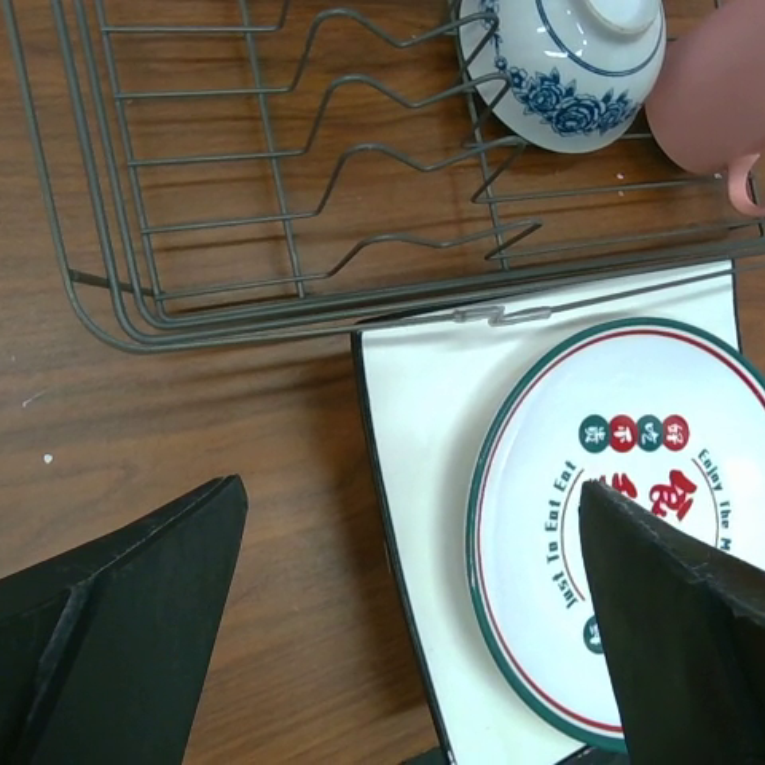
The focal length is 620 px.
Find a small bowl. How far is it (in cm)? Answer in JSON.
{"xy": [561, 72], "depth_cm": 30.5}
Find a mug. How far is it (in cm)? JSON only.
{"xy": [737, 80], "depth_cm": 31.4}
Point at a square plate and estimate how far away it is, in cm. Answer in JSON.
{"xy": [410, 478], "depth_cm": 26.0}
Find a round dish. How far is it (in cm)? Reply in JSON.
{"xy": [545, 502], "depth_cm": 28.8}
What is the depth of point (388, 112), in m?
0.336
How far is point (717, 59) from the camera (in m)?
0.316
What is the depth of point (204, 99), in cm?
30.2
